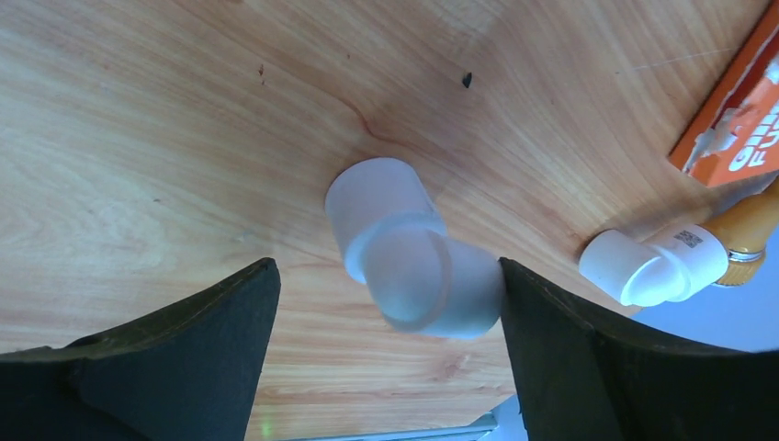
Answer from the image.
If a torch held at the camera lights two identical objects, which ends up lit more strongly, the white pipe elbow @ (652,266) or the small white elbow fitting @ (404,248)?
the small white elbow fitting
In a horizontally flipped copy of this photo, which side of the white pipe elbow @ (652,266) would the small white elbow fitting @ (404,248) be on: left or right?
right
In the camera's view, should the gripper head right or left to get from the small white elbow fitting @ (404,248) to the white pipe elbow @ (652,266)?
right
